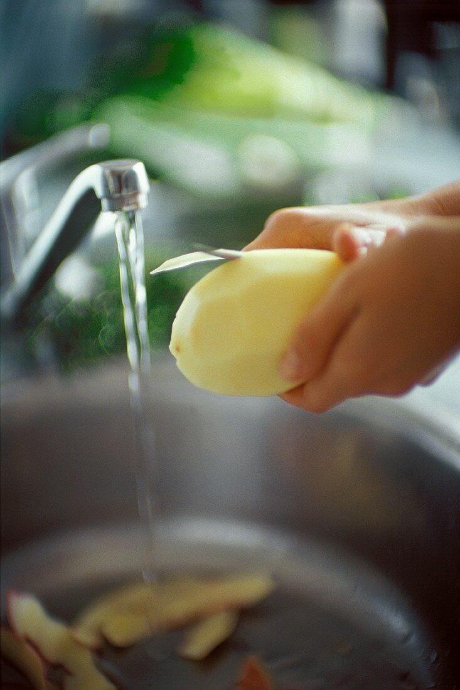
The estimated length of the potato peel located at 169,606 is 3.9 inches.
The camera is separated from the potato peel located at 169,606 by 19.3 inches.
